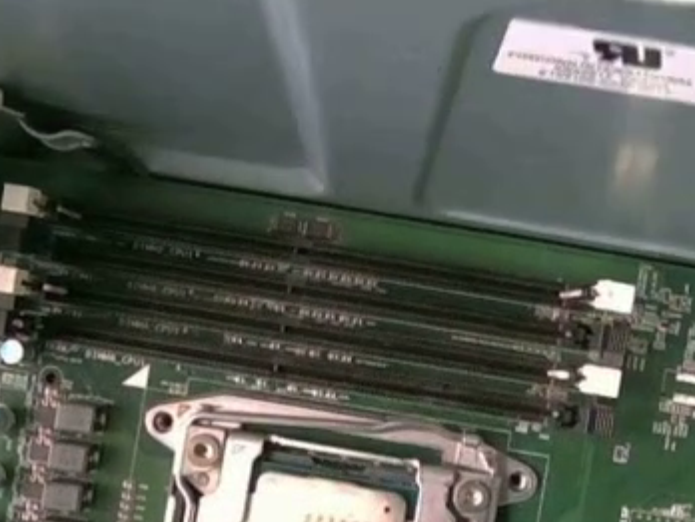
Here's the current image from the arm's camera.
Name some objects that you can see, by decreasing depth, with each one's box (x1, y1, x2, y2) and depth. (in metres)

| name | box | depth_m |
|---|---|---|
| black memory slot | [54, 244, 563, 338] | 0.209 |
| black memory slot | [66, 288, 557, 378] | 0.207 |
| black memory slot | [44, 316, 585, 420] | 0.206 |

